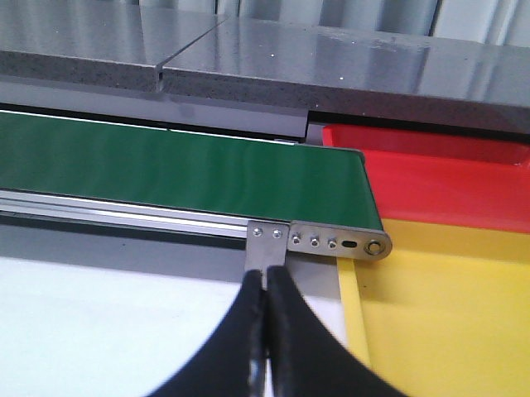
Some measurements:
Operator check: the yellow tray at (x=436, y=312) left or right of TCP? right
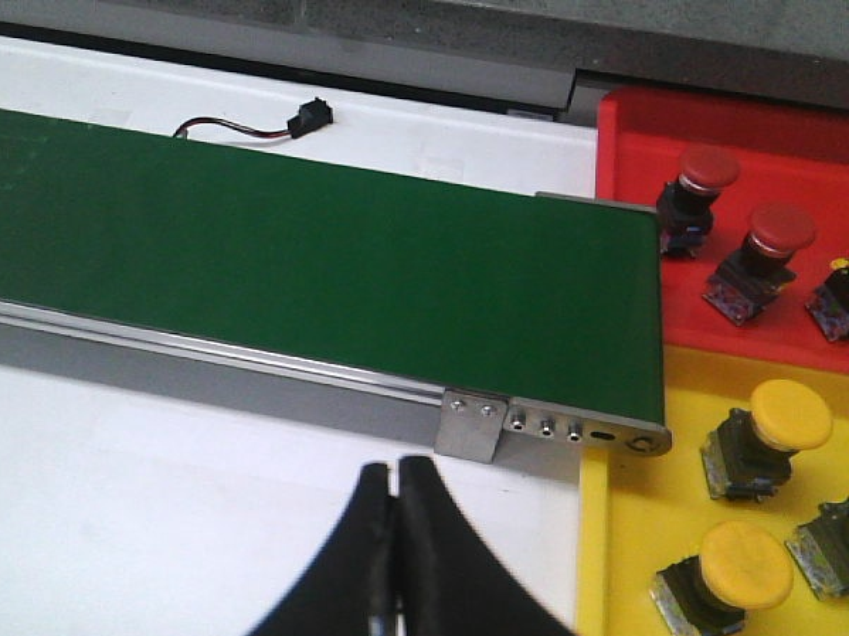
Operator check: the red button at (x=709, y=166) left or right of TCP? right
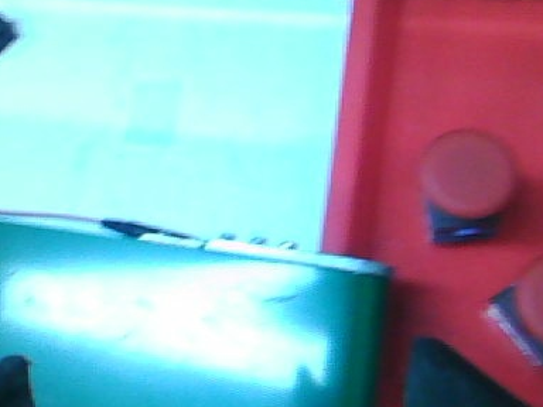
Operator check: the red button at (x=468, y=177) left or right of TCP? right
